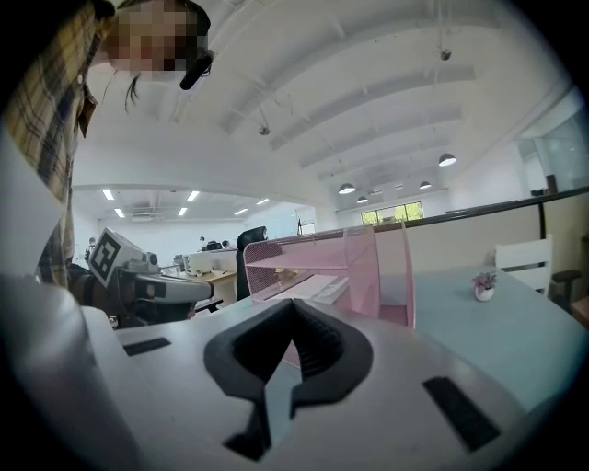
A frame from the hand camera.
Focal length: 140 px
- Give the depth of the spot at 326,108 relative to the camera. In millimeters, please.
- Approx. 2437 millimeters
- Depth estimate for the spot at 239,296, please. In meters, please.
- Approx. 1.028 meters
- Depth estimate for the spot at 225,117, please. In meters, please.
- Approx. 2.192 meters
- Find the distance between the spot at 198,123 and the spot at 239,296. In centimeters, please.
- Approx. 320.5 centimeters
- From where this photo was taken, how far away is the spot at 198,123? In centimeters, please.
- Approx. 201.3 centimeters
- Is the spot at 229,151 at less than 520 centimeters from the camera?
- Yes
